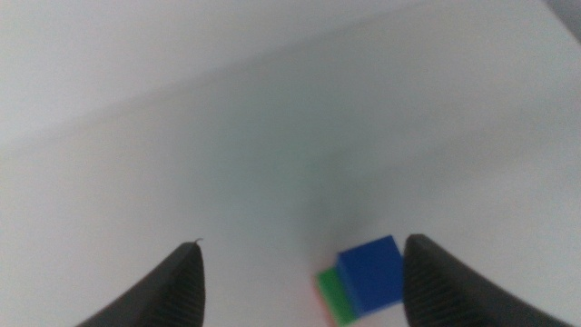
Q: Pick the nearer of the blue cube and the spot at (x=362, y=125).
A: The blue cube.
